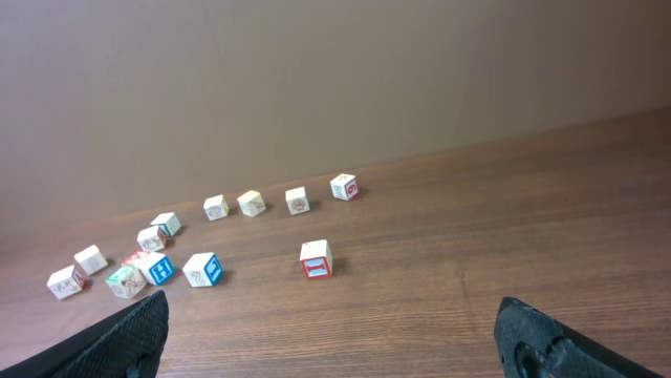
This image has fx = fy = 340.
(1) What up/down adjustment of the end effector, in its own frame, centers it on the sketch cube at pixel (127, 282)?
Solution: 8.6 in down
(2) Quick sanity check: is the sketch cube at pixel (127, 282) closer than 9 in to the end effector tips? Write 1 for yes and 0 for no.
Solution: 0
